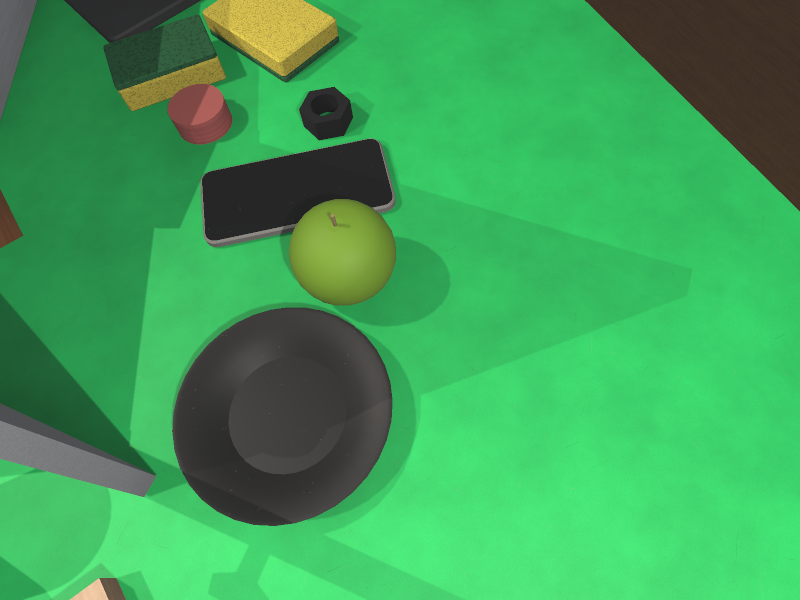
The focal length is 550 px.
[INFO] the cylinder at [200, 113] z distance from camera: 0.468 meters.
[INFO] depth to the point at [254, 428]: 0.363 meters.
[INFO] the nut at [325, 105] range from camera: 0.485 meters.
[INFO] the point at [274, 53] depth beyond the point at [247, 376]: 0.114 meters.
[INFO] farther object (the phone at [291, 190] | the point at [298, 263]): The phone at [291, 190].
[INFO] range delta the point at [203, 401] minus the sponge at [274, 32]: -0.142 meters.
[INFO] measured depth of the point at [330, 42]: 0.525 meters.
